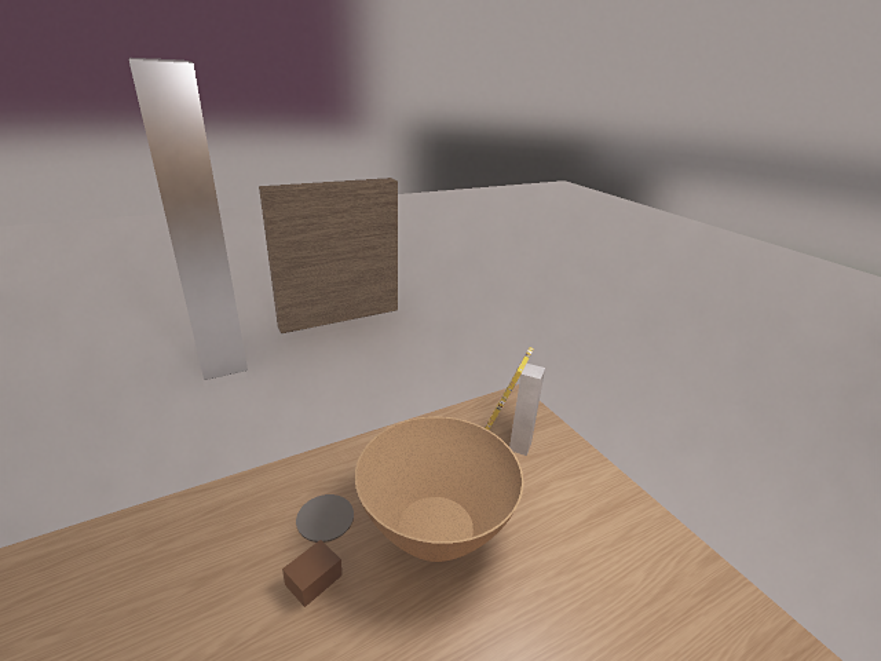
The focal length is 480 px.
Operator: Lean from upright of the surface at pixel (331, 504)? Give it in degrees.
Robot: 90°
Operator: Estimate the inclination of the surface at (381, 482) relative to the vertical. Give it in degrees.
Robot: 28°
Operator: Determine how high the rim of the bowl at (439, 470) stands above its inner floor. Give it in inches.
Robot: 4.9 in
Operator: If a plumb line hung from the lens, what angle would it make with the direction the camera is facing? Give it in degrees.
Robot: 61°
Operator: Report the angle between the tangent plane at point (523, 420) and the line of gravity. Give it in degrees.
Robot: 0°
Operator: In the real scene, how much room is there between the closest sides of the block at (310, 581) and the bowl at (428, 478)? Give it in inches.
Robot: 2.7 in
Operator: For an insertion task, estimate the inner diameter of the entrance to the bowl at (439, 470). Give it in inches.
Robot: 9.6 in
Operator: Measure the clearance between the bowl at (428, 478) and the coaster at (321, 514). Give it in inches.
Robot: 2.5 in
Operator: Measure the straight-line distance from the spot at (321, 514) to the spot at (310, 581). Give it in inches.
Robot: 5.7 in
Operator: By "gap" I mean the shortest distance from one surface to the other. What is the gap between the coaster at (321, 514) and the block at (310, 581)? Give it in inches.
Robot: 0.9 in
